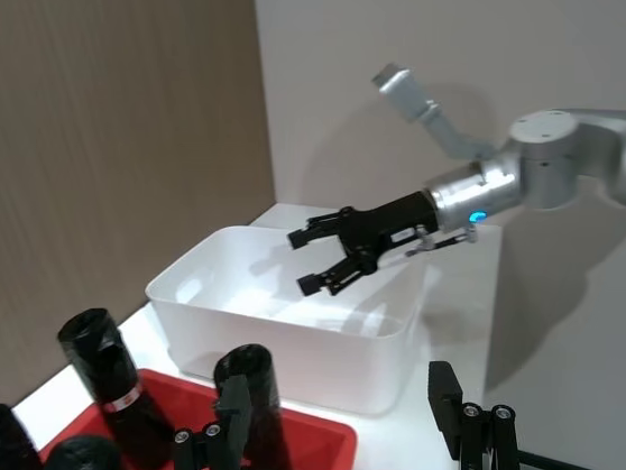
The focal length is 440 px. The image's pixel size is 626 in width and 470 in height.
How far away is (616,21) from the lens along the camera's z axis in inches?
25.61

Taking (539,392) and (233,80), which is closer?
(233,80)

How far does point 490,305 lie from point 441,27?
1.538ft

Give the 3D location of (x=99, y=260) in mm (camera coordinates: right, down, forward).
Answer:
(-287, 35, 595)

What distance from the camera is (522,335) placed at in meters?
0.94

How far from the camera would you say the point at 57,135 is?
51.9 cm

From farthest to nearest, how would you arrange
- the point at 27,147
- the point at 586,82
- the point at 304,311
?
the point at 586,82, the point at 304,311, the point at 27,147

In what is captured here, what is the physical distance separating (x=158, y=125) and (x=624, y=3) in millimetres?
710

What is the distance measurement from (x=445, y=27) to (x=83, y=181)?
0.61 meters

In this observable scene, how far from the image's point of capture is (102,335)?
35.3 cm

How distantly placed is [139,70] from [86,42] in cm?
8.7

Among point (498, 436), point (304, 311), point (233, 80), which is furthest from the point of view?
point (233, 80)

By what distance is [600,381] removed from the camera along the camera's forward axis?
917 mm

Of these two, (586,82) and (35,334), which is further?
(586,82)

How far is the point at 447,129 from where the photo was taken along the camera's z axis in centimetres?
38.2

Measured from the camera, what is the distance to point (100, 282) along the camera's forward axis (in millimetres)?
600

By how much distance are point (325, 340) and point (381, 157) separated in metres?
0.54

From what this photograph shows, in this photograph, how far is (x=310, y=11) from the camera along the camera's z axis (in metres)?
0.82

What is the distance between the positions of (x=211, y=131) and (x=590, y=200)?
0.69 meters

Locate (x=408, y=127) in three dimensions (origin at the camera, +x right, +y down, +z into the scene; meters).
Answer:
(0.181, -0.203, 0.831)

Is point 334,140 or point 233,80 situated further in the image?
point 334,140

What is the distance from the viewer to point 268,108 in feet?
3.05

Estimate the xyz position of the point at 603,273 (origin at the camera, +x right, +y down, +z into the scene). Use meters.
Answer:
(0.553, 0.073, 0.826)
